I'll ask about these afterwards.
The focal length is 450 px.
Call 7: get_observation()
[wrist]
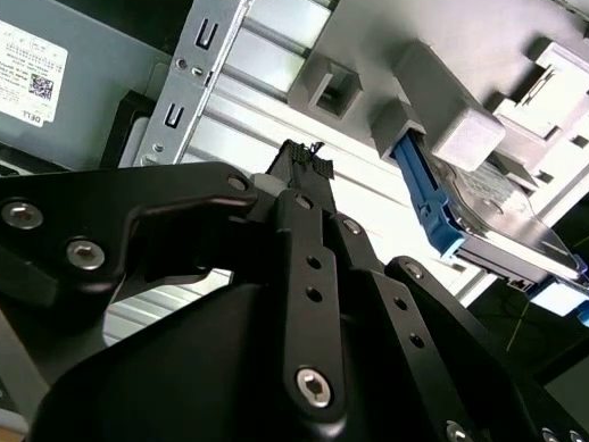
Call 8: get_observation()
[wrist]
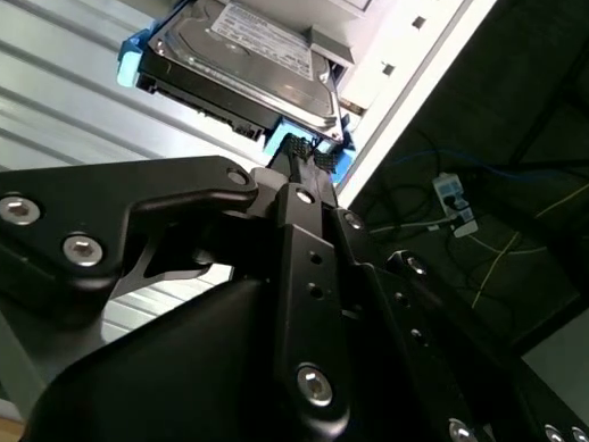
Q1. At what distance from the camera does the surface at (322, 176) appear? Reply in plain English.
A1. The surface at (322, 176) sits 15.2 centimeters from the camera.

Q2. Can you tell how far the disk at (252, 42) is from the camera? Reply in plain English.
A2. The camera sees the disk at (252, 42) at a depth of 24.4 centimeters.

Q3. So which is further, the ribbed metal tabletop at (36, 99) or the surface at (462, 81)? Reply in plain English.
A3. Of the ribbed metal tabletop at (36, 99) and the surface at (462, 81), the one farther from the camera is the surface at (462, 81).

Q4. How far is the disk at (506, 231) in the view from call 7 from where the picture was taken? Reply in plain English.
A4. The camera is separated from the disk at (506, 231) in the view from call 7 by 26.1 centimeters.

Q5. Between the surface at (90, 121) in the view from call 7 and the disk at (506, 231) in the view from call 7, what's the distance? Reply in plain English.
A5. The distance of the surface at (90, 121) in the view from call 7 from the disk at (506, 231) in the view from call 7 is about 22.9 centimeters.

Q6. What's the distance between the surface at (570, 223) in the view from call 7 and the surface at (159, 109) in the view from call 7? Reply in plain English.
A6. Measured point to point, the surface at (570, 223) in the view from call 7 and the surface at (159, 109) in the view from call 7 are 149.3 centimeters apart.

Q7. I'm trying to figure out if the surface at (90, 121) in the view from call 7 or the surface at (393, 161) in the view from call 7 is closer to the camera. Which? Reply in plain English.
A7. Of the surface at (90, 121) in the view from call 7 and the surface at (393, 161) in the view from call 7, the shallower in depth is the surface at (90, 121) in the view from call 7.

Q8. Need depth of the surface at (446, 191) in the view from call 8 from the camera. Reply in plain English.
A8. The surface at (446, 191) in the view from call 8 appears at a camera distance of 135.2 centimeters.

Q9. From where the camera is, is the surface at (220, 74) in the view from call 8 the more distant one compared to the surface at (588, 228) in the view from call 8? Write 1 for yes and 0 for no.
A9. 0

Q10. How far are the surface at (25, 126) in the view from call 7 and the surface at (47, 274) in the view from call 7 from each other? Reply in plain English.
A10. Measured in 3D, the distance from the surface at (25, 126) in the view from call 7 to the surface at (47, 274) in the view from call 7 is 17.5 centimeters.

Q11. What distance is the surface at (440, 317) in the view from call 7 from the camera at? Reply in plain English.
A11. Looking through the camera, the surface at (440, 317) in the view from call 7 is about 11.1 centimeters away.

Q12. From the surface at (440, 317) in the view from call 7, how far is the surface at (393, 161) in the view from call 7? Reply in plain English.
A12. The Euclidean distance from the surface at (440, 317) in the view from call 7 to the surface at (393, 161) in the view from call 7 measures 24.7 centimeters.

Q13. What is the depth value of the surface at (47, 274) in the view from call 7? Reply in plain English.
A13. The distance from the camera to the surface at (47, 274) in the view from call 7 is 6.4 centimeters.

